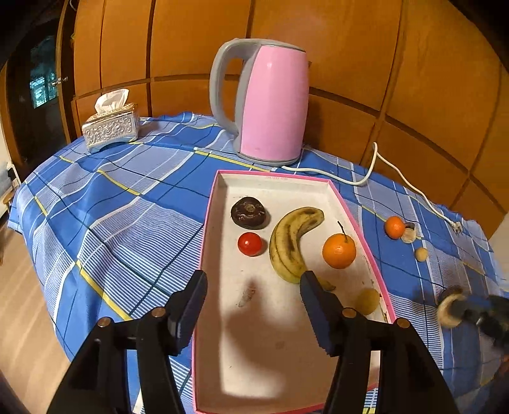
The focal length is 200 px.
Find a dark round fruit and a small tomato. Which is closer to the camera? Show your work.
Dark round fruit: pixel (247, 211), depth ≈ 23.4 cm
Small tomato: pixel (249, 244), depth ≈ 20.3 cm
Comparison: 20.3 < 23.4
Closer: small tomato
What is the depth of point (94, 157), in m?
0.372
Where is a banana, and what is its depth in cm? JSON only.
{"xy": [291, 242], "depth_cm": 20.4}
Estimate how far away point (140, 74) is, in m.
0.481
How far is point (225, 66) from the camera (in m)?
0.241
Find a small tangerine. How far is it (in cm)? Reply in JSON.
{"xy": [393, 227], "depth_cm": 26.0}
